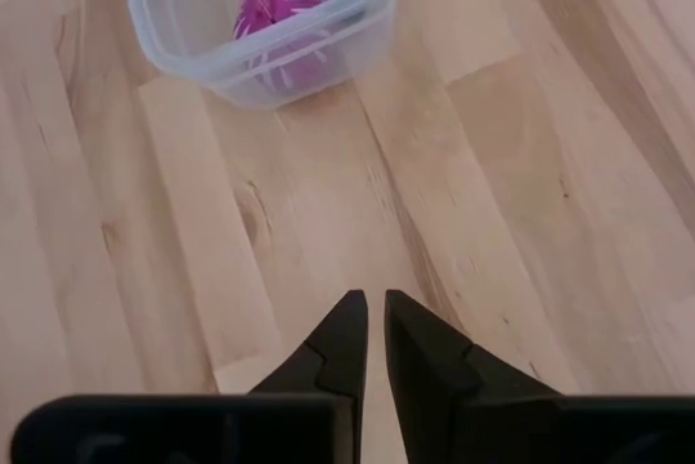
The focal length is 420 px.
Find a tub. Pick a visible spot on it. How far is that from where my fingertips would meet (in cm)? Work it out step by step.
Where the fingertips would meet: at (383, 306), depth ≈ 10.9 cm
Tub: at (259, 47), depth ≈ 17.2 cm
Ahead = object depth - fingertip depth = 17.2 - 10.9 = 6.3 cm
Right of the fingertips ≈ -4.5 cm
Down from the fingertips ≈ -9.6 cm
Total distance = sqrt(ahead^2 + right^2 + down^2) = sqrt(6.3^2 + (-4.5)^2 + (-9.6)^2) = 12.3 cm
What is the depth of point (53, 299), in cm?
27.2
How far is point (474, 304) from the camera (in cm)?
22.5
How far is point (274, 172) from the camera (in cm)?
25.4
